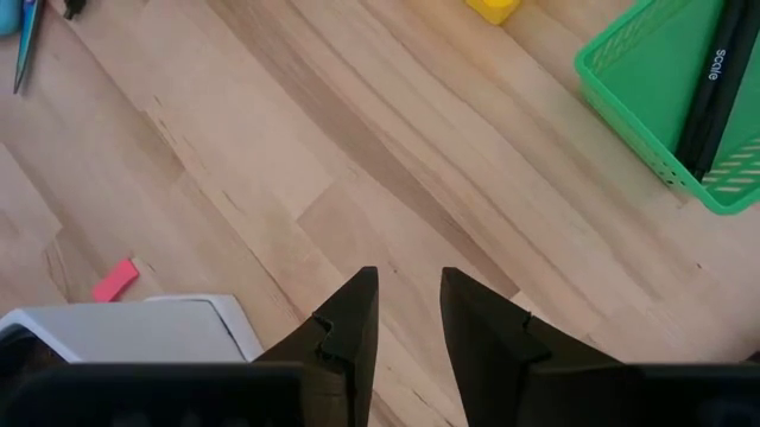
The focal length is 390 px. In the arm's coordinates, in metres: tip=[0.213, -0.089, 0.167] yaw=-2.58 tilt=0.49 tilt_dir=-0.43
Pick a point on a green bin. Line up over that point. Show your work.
Green bin: at (647, 82)
Where the gripper would land: (458, 250)
Gap right in the image ≈ 0.121 m
Gap up in the image ≈ 0.109 m
Image right, in the arm's axes = (cos(yaw), sin(yaw)) = (cos(-2.58), sin(-2.58)) = (-0.846, -0.533)
Image up, in the arm's axes = (-sin(yaw), cos(yaw)) = (0.533, -0.846)
Move = gap right · image right + gap up · image up = 0.121 · (-0.846, -0.533) + 0.109 · (0.533, -0.846) = (-0.044, -0.157) m
Target = tip + move = (0.213, -0.089) + (-0.044, -0.157) = (0.169, -0.246) m
Length of the move = √((-0.044)² + (-0.157)²) = 0.163 m
Lined up before the move (within 0.02 m)? 0.163 ≥ 0.02, so no
